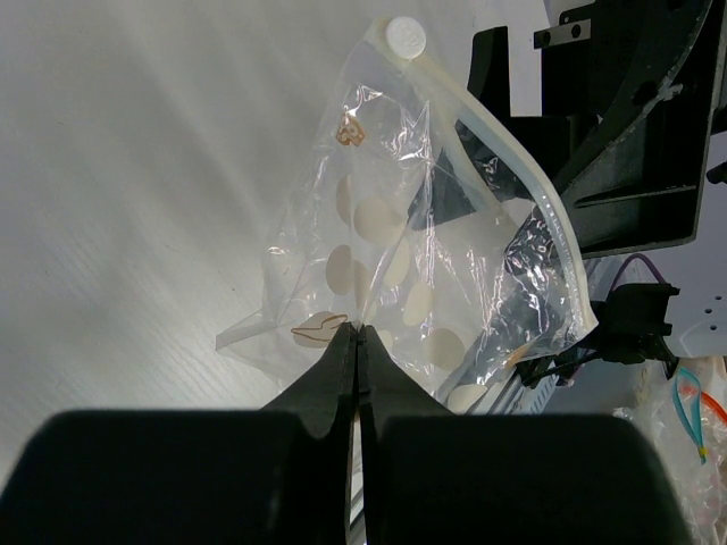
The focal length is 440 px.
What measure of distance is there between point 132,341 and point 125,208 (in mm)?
81

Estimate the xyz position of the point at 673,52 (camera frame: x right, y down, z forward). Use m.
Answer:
(0.112, -0.081, 0.159)

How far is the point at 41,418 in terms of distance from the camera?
240 mm

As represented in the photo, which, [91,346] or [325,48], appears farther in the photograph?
[325,48]

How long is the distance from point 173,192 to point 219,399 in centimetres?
14.3

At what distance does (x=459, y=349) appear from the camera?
184 mm

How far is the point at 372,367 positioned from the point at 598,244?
0.137 metres

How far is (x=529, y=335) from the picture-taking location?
7.56 inches

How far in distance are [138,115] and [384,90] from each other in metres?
0.181

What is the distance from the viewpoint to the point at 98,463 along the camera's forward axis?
31mm

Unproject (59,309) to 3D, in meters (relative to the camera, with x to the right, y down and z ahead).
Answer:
(-0.171, 0.018, 0.245)

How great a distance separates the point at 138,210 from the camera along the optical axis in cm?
27.1

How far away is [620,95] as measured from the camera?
17.2 cm

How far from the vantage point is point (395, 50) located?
162mm

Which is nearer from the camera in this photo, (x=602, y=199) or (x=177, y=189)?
(x=602, y=199)

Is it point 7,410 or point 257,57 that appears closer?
point 7,410

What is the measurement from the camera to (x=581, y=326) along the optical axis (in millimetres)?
193

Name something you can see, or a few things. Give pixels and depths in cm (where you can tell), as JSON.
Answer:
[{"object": "small white slider", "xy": [406, 35], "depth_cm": 16.2}, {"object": "small crinkly see-through zip-top bag", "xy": [422, 257]}, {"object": "whitish press-seal zipper strip", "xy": [532, 189], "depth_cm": 17.5}]
